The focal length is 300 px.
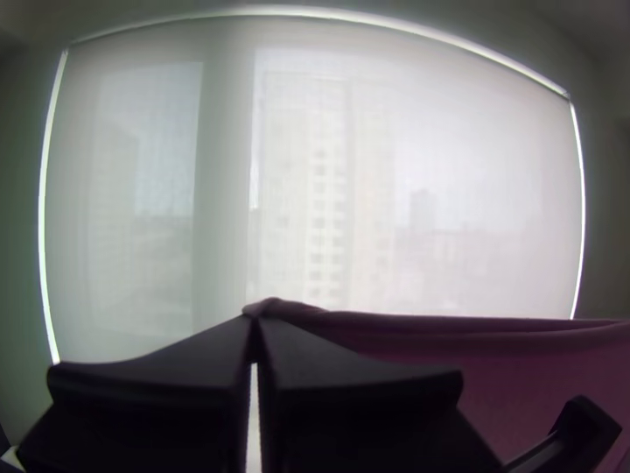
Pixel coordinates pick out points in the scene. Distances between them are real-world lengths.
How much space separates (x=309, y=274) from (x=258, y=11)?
697 mm

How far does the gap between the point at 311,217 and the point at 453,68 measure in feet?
1.965

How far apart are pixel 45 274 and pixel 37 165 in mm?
340

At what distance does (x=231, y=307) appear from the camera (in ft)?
2.271

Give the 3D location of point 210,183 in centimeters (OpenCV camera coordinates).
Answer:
(-24.0, -12.5, 66.4)

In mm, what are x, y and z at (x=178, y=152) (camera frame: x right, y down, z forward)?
(-318, -204, 648)

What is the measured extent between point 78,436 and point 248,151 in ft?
2.260

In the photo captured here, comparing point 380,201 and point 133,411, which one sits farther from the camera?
point 380,201

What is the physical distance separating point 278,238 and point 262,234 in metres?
0.038

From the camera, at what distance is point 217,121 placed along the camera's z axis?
0.652m

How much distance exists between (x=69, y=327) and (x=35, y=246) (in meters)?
0.275

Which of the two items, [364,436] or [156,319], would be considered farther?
[156,319]

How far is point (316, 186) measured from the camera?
690mm

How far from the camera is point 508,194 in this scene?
2.448 ft

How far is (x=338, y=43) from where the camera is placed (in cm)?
66.5

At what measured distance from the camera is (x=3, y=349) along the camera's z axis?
622mm

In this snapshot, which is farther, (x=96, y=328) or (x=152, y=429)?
(x=96, y=328)

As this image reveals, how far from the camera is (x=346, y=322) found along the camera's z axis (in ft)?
0.410

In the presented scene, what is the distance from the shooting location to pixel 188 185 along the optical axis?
0.659 metres

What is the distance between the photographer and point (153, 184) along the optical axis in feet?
2.129

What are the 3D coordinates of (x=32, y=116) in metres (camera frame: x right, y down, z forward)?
(-0.840, -0.391, 0.566)
